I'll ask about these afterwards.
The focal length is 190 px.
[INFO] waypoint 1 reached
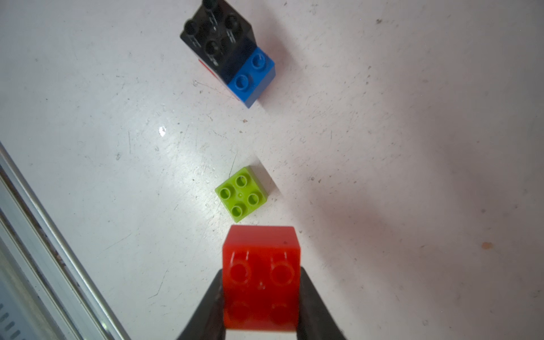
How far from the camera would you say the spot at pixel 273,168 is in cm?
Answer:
17.1
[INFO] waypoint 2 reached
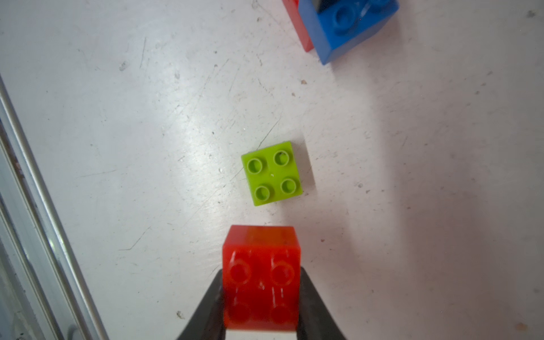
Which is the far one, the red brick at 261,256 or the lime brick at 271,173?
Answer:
lime brick
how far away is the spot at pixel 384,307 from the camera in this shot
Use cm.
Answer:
14.3
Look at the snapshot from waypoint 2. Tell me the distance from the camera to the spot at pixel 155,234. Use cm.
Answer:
15.6
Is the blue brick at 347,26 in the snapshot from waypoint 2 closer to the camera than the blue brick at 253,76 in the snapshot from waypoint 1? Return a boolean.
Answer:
true
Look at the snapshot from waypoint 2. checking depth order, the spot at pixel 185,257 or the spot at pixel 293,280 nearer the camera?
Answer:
spot at pixel 293,280
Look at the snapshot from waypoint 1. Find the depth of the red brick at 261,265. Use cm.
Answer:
8.0
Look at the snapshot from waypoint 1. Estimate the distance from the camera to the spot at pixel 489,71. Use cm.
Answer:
14.7
